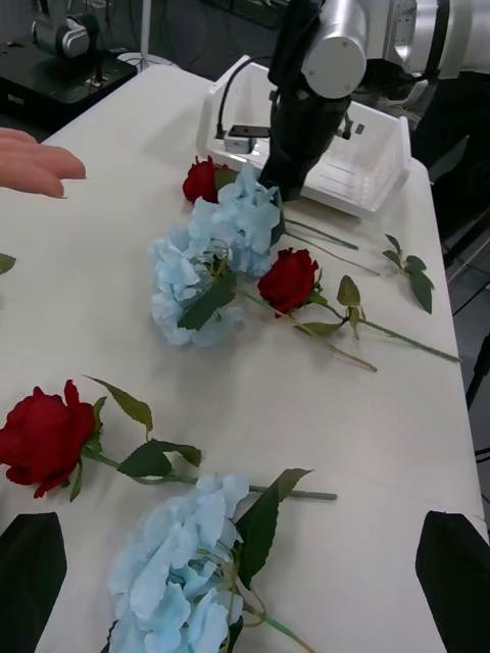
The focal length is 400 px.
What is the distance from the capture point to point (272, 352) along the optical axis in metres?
0.497

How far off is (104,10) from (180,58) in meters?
0.690

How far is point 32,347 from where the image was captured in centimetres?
42.1

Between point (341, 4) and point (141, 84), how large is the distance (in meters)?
0.601

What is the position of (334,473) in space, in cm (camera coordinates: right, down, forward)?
(9.5, 15.4, 41.7)

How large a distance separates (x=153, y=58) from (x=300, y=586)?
312.2 cm

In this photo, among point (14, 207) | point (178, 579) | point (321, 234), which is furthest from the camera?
point (321, 234)

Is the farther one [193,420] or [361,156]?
[361,156]

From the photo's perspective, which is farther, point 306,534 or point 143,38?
point 143,38

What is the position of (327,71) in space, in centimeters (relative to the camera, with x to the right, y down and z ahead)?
(9.0, -27.4, 42.5)

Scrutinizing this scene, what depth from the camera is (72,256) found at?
51.4 cm

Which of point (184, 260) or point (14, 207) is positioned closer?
point (184, 260)

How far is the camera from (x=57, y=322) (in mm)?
448

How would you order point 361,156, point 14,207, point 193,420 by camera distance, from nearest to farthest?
point 193,420 → point 14,207 → point 361,156

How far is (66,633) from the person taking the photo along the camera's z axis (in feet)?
0.947

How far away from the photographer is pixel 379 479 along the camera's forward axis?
1.399ft

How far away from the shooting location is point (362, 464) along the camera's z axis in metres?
0.431

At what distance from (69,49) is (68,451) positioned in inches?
92.03

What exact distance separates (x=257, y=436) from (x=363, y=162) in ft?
2.315

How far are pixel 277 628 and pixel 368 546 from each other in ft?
0.377

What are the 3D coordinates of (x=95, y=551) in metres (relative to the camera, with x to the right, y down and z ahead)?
(-0.120, 0.184, 0.323)

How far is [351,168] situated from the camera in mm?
857

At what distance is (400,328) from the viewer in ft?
1.915
